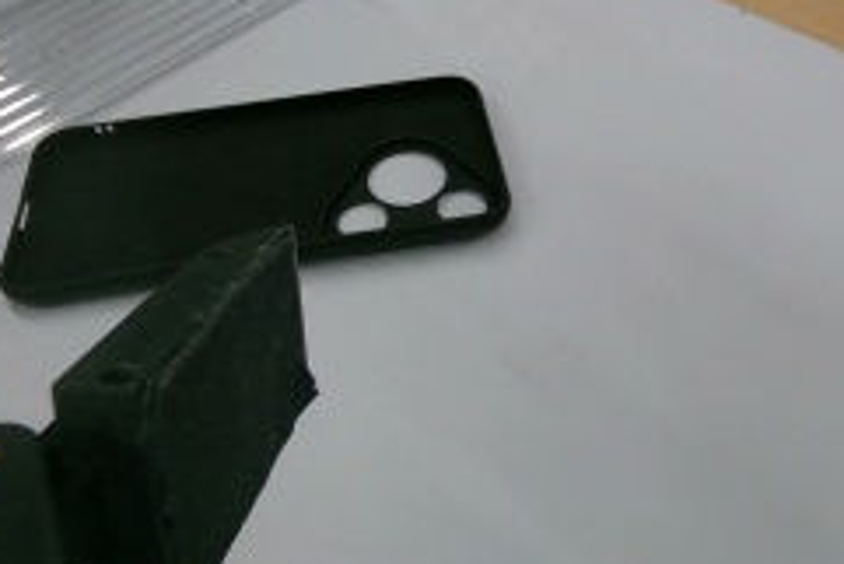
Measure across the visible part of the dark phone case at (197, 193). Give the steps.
True span ≈ 16.9 cm
Endpoints: (16, 222), (494, 148)
Apparent span = √((494 - 16)² + (222 - 148)²) = 484 px
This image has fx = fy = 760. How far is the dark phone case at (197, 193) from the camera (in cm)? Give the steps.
Depth = focal length × true span / apparent span = 760 × 16.9 / 484 = 26.5 cm
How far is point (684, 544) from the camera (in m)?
0.199
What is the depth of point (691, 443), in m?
0.219
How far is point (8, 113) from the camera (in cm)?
29.2
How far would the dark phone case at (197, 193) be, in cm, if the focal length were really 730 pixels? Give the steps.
Depth = focal length × true span / apparent span = 730 × 16.9 / 484 = 25.5 cm
